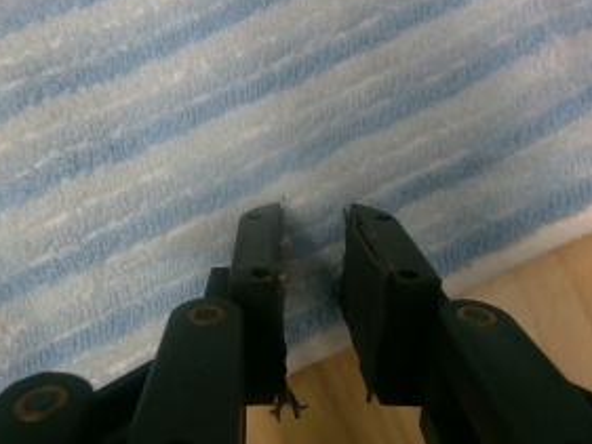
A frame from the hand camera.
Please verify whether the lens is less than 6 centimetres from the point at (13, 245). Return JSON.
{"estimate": false}
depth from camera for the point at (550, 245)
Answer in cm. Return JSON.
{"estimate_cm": 12.1}
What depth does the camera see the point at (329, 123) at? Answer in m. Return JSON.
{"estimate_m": 0.117}
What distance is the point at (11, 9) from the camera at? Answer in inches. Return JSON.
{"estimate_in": 4.4}
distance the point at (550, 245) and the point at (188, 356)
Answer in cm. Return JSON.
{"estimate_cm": 10.0}
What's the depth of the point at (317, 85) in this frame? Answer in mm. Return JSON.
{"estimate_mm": 117}
